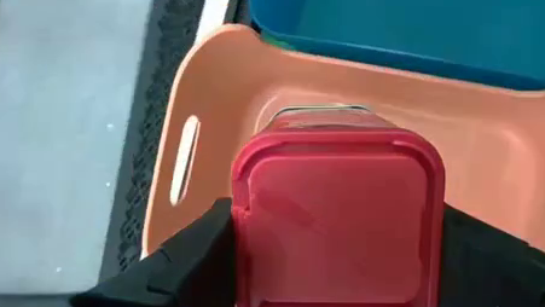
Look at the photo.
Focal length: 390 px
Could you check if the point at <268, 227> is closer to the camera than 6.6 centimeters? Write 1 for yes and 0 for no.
0
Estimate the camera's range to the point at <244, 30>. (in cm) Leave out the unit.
17.7
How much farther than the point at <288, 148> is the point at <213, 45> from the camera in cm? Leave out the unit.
9.7
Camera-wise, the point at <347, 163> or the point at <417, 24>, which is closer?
point at <347, 163>
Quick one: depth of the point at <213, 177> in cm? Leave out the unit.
22.9
